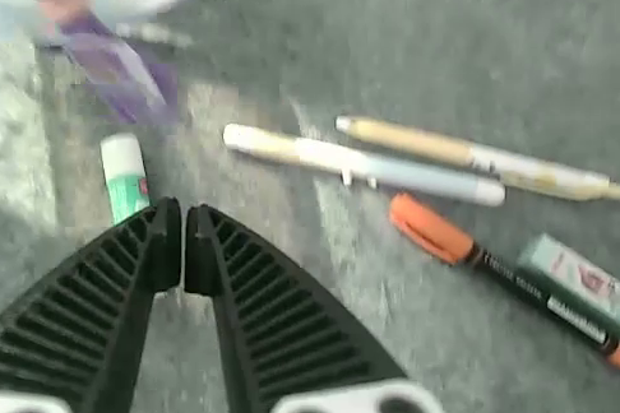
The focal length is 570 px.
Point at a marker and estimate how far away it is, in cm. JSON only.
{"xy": [347, 162], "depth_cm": 29.4}
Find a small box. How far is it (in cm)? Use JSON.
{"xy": [551, 264], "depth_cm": 26.1}
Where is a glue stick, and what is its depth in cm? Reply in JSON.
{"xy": [125, 179], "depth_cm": 28.3}
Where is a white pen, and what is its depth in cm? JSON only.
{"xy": [517, 170], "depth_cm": 28.9}
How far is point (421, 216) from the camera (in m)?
0.277
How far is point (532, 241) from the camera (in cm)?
28.1
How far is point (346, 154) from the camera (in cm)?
29.5
